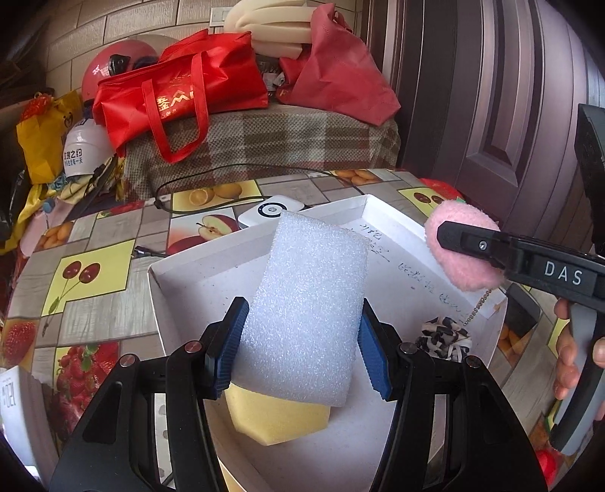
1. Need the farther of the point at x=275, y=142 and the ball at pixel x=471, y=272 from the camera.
the point at x=275, y=142
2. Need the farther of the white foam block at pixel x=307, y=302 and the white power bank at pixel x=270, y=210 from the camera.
the white power bank
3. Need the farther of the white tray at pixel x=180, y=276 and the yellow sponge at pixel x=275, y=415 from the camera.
the white tray
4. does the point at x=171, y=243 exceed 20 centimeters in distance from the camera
yes
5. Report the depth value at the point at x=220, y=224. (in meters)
0.317 meters
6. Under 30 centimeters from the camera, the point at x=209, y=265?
yes
